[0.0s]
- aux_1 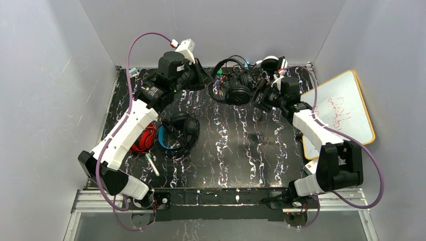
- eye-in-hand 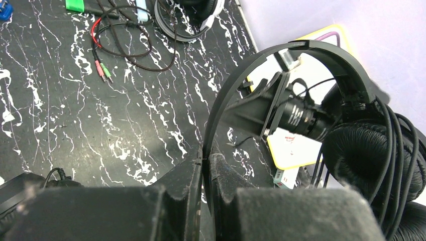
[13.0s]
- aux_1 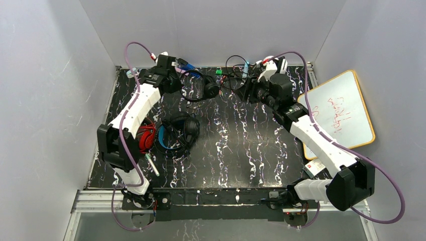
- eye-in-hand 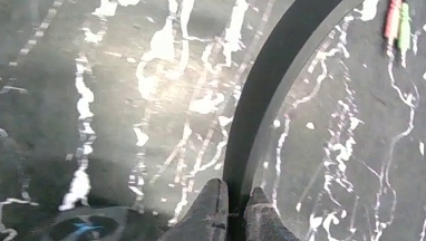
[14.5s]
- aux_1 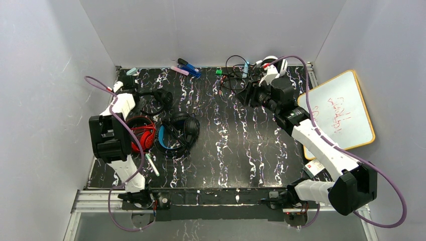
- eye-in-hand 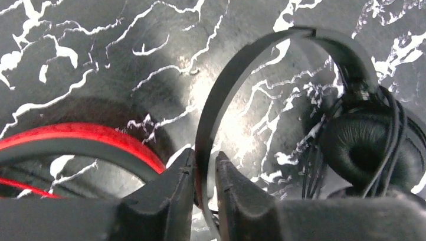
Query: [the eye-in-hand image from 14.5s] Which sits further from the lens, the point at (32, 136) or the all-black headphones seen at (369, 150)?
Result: all-black headphones seen at (369, 150)
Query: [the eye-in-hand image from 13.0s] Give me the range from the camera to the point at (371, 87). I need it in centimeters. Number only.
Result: 36.6
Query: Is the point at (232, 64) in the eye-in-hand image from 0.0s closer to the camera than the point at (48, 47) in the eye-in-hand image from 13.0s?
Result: no
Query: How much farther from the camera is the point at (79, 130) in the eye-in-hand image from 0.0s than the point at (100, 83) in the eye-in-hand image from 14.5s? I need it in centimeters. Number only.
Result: 24.0
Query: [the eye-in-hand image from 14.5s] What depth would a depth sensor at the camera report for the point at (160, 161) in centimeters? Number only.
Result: 19.0
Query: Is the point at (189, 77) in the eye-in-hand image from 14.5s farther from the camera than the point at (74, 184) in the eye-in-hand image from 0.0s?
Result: no
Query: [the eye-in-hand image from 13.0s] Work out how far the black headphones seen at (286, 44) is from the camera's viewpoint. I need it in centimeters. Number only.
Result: 13.2
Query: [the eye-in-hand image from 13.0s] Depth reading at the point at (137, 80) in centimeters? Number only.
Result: 32.2
